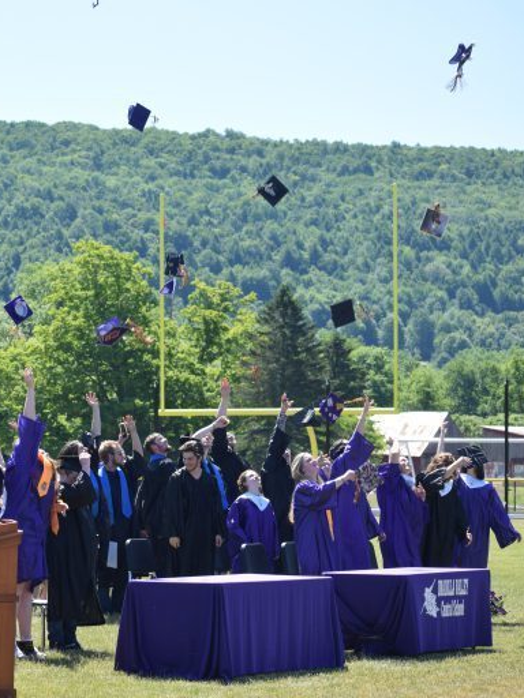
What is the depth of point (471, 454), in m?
17.938
